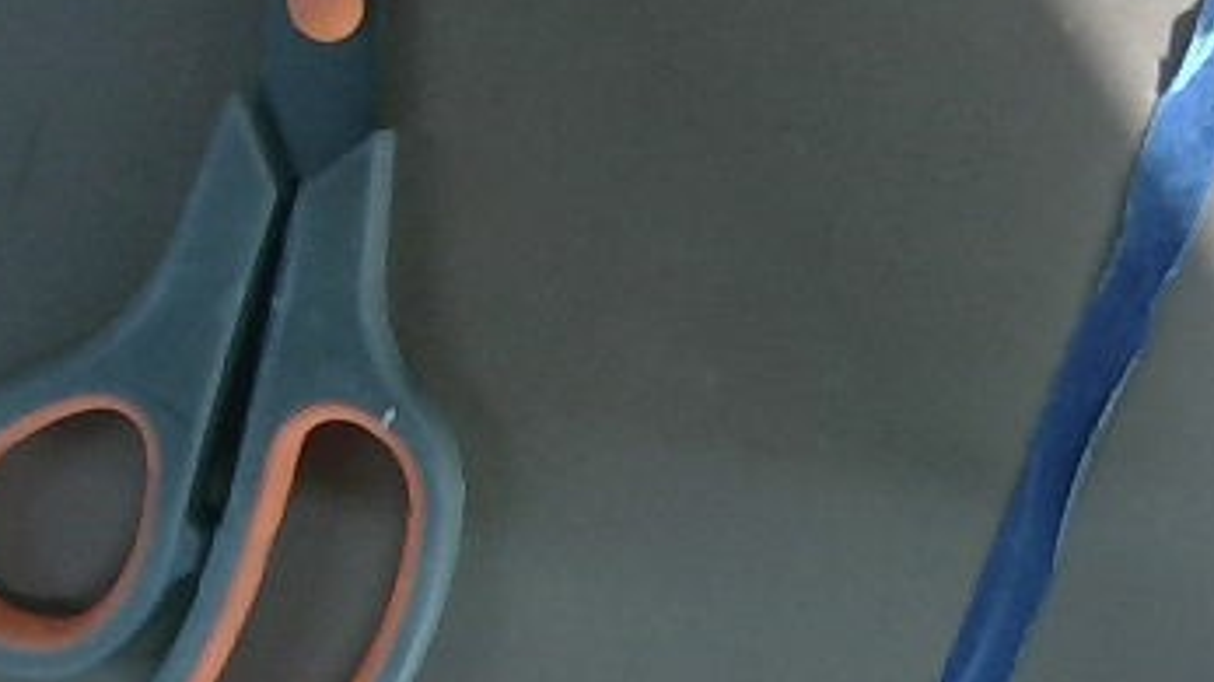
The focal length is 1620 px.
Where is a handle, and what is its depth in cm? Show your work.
Pixel: (334, 372)
Edge pixels: (238, 456), (459, 523)
Size in pixels = sqrt((459 - 238)^2 + (523 - 456)^2) = 231 px
Actual size ≈ 3.0 cm
Distance = focal length * actual size / size in pixels = 1620 * 3.0 / 231 = 21.0 cm
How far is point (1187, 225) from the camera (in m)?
0.207
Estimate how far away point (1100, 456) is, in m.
0.214
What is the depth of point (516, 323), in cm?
21.4
